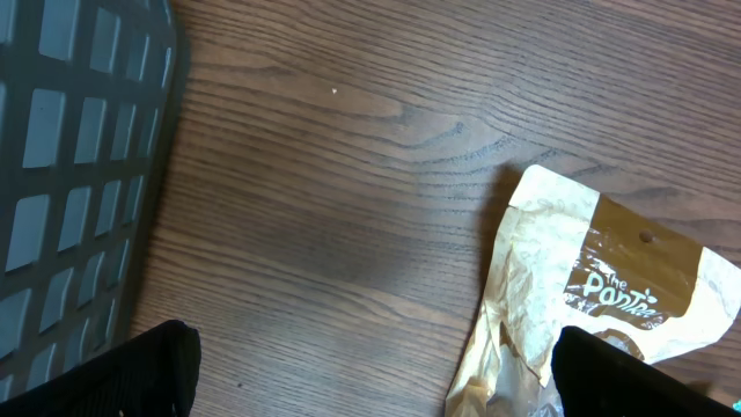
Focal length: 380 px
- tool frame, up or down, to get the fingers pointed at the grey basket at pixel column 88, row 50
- Shift up.
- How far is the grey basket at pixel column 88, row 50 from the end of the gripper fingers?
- The gap is 140 mm.
